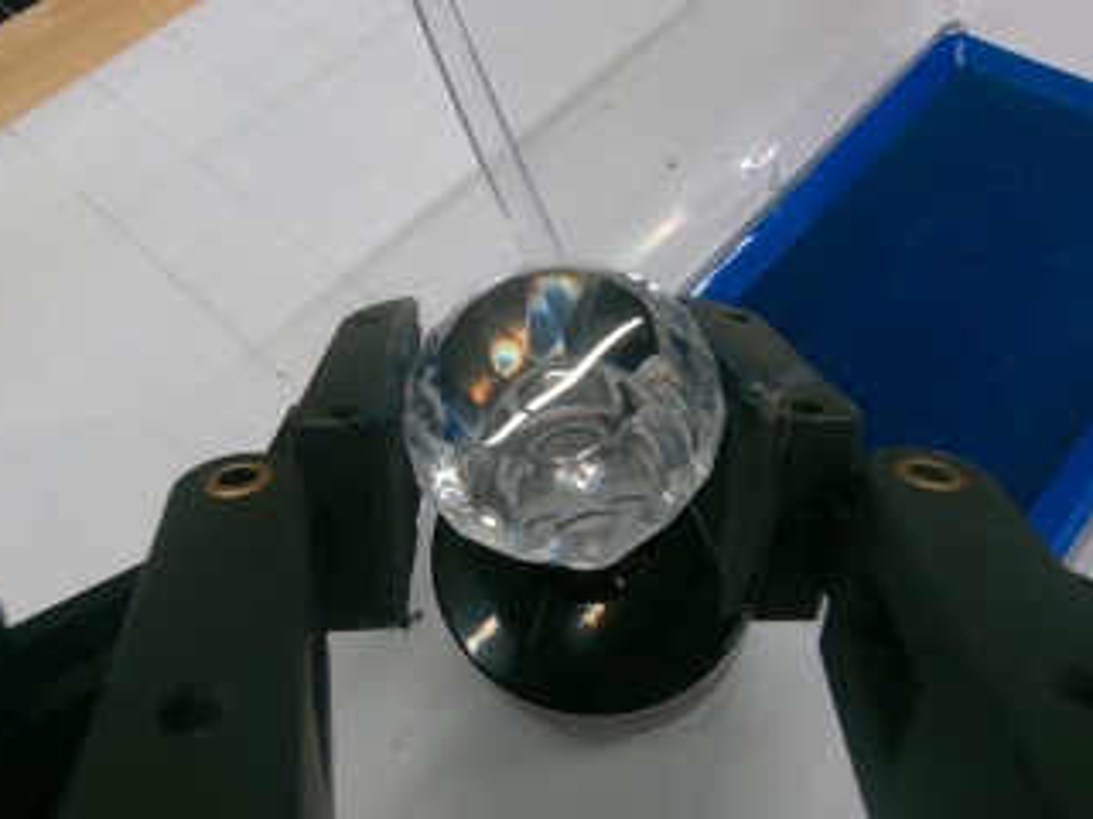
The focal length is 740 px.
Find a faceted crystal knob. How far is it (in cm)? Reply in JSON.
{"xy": [565, 400], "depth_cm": 9.3}
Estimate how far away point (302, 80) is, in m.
0.236
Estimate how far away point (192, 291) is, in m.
0.197
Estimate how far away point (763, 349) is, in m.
0.097
